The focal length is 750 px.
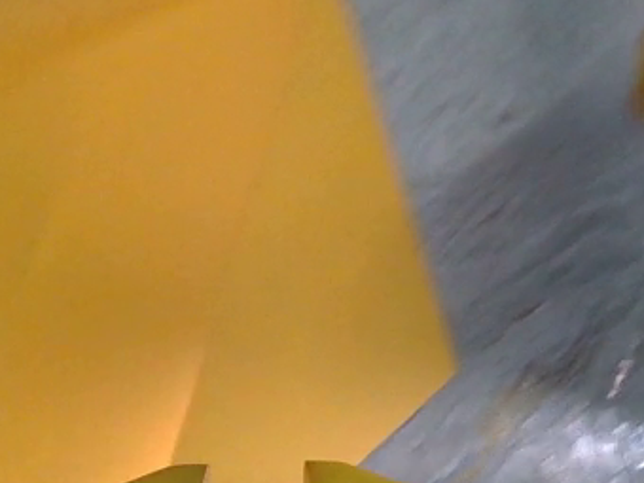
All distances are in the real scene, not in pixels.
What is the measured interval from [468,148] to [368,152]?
0.097 ft

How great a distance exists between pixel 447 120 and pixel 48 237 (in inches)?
3.45

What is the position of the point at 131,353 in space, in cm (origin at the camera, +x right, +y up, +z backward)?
(-3.0, -1.8, -11.5)

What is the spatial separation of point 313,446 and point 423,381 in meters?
0.031

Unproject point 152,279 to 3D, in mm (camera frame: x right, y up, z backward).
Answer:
(-27, -6, -116)

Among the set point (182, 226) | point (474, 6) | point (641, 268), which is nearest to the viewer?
point (182, 226)

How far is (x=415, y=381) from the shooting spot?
0.523 ft

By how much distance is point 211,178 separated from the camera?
12.1cm

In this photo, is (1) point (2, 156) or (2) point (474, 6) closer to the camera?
(1) point (2, 156)

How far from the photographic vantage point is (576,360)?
19.9 cm

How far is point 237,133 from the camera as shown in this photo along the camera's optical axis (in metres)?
0.124

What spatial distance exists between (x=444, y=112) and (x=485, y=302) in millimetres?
45

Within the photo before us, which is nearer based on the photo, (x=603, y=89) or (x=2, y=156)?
(x=2, y=156)

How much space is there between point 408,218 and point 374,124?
0.021 metres

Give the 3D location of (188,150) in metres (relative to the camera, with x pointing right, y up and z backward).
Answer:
(-0.022, 0.015, -0.118)

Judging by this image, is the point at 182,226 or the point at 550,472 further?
the point at 550,472

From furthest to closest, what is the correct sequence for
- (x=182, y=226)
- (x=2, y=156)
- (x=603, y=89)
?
(x=603, y=89)
(x=182, y=226)
(x=2, y=156)

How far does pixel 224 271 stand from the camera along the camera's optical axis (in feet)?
0.409

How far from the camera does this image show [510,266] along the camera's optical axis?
177 millimetres

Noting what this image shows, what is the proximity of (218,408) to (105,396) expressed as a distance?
0.071ft

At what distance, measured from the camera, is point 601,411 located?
0.689 feet

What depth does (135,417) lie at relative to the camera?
0.383 feet

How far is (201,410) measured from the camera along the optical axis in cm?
12.5
